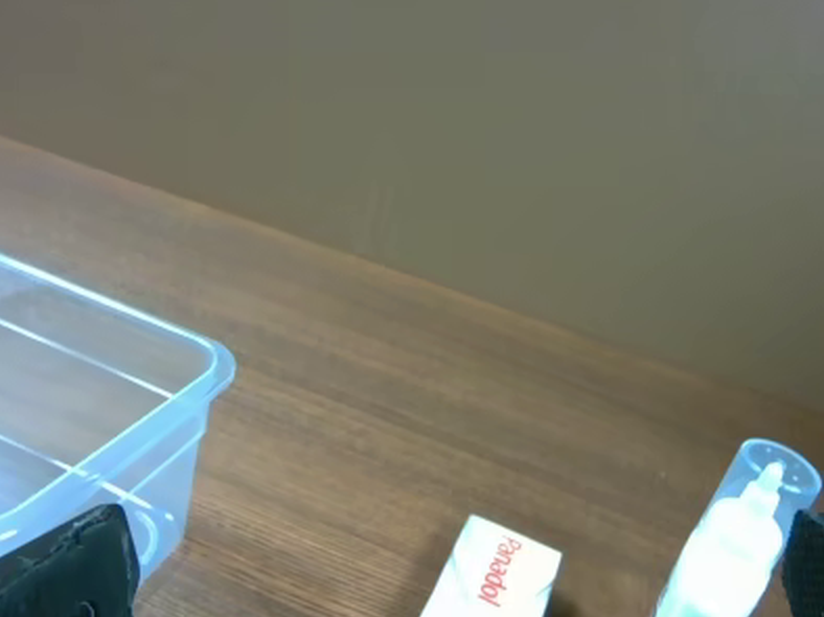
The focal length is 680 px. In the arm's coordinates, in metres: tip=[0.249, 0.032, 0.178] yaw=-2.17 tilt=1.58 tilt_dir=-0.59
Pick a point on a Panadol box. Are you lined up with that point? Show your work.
Panadol box: pixel (486, 599)
Spot straight below the gripper: below the image
Offset right in the image ≈ 0.048 m
Offset up in the image ≈ 0.146 m
Image right, in the arm's axes = (cos(yaw), sin(yaw)) = (cos(-2.17), sin(-2.17)) = (-0.564, -0.826)
Image up, in the arm's axes = (-sin(yaw), cos(yaw)) = (0.826, -0.564)
Move = offset right * image right + offset up * image up = 0.048 * (-0.564, -0.826) + 0.146 * (0.826, -0.564) = (0.094, -0.122) m
Goal = tip + move = (0.249, 0.032) + (0.094, -0.122) = (0.343, -0.090) m
Distance to move = sqrt(0.094^2 + (-0.122)^2) = 0.154 m
Lined up (within 0.02 m)? 0.154 >= 0.02, so no
